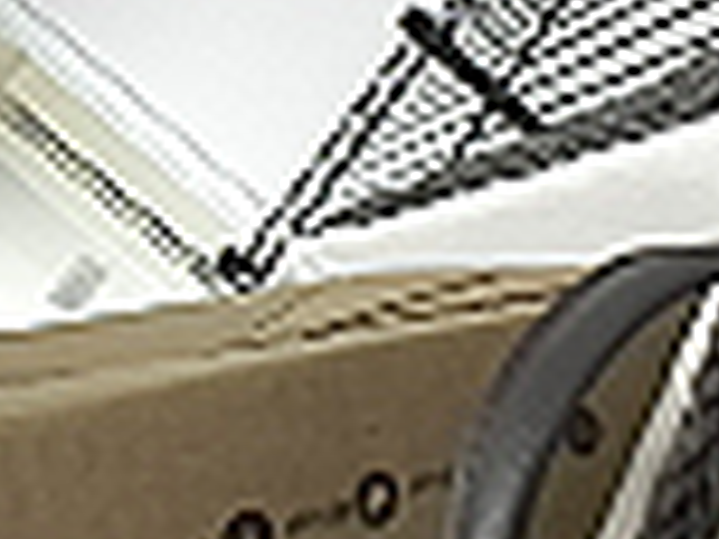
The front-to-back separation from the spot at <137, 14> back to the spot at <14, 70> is 125 centimetres.
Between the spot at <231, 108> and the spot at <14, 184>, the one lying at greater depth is the spot at <14, 184>.
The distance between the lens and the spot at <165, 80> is 143 centimetres.
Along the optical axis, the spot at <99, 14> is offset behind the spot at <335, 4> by 40 centimetres.
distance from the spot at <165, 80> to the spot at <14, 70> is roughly 136 centimetres
